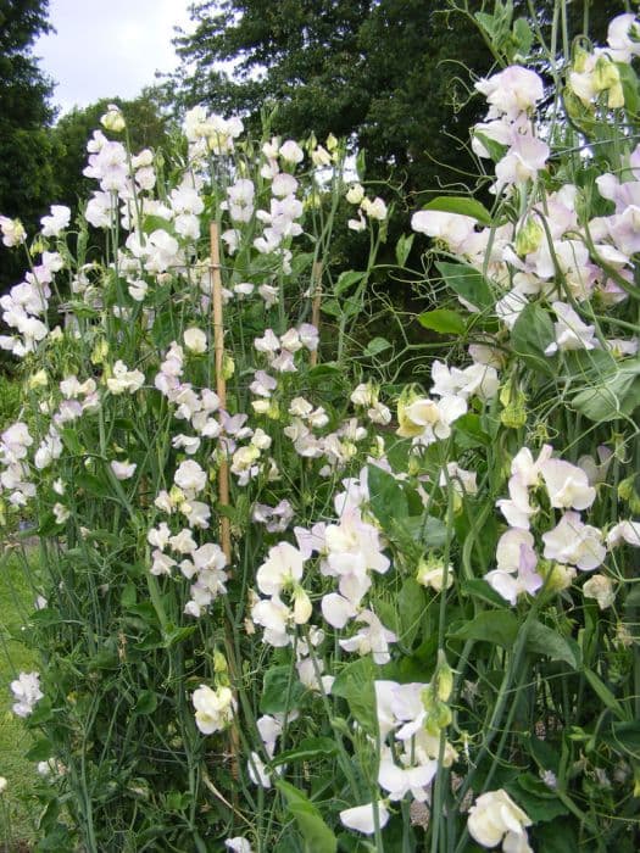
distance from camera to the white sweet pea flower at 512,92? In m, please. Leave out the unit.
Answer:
1.22
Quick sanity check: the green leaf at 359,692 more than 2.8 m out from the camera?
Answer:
nope
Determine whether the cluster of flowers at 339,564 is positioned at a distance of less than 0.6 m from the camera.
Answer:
nope
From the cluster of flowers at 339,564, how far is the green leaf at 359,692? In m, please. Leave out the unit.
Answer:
0.11
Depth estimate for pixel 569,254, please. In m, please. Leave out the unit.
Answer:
1.23
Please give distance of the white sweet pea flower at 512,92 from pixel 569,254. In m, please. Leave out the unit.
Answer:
0.15
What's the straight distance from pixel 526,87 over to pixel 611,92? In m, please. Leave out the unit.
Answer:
0.08
